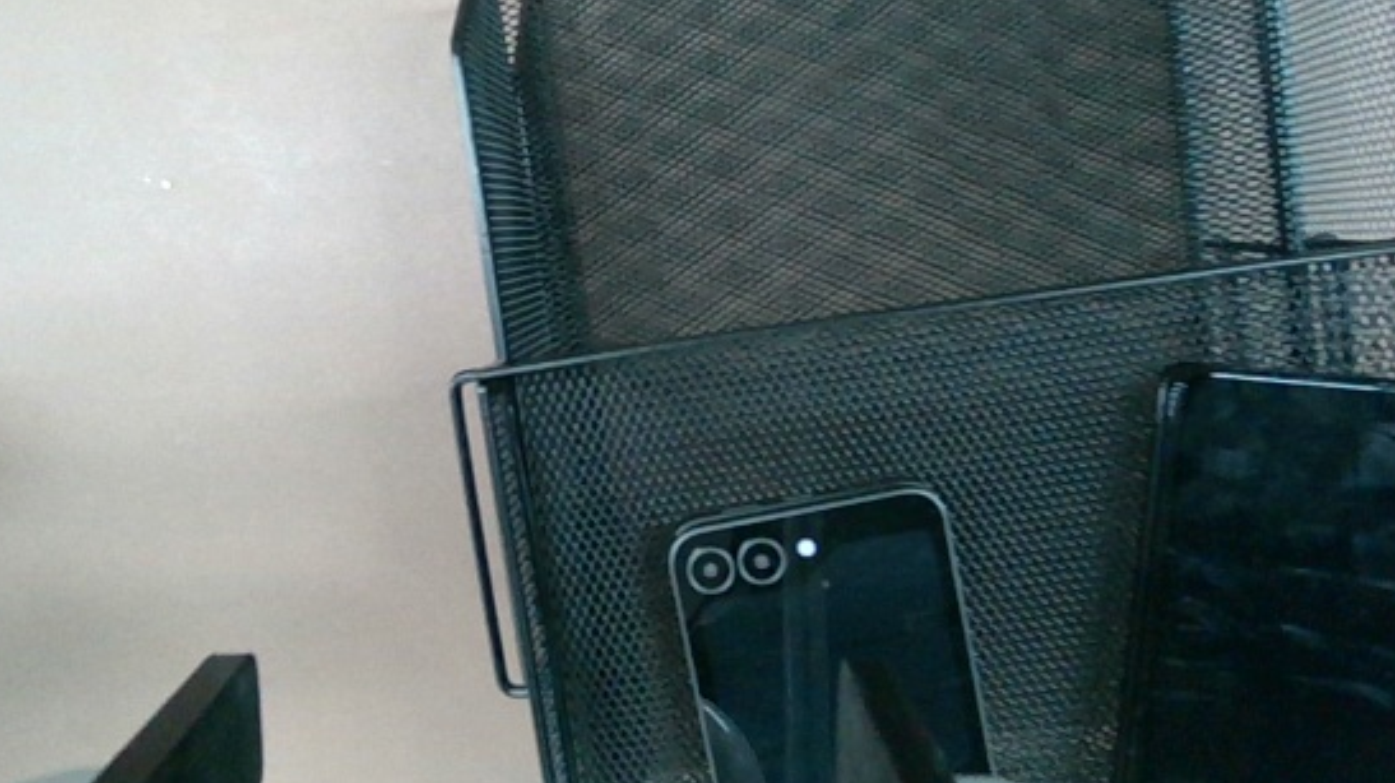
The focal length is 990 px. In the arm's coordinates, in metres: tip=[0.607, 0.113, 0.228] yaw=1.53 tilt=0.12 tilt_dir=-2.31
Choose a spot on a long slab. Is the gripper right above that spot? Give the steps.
Long slab: pixel (1304, 605)
Where the gripper would land: (615, 528)
Gap right in the image ≈ 0.173 m
Gap up in the image ≈ -0.017 m
Image right, in the arm's axes = (cos(yaw), sin(yaw)) = (cos(1.53), sin(1.53)) = (0.041, 0.999)
Image up, in the arm's axes = (-sin(yaw), cos(yaw)) = (-0.999, 0.041)
Move = gap right · image right + gap up · image up = 0.173 · (0.041, 0.999) + (-0.017) · (-0.999, 0.041) = (0.024, 0.172) m
New position = tip + move = (0.607, 0.113) + (0.024, 0.172) = (0.631, 0.285) m
Distance to move = √(0.024² + 0.172²) = 0.174 m
Lined up (within 0.02 m)? 0.174 ≥ 0.02, so no
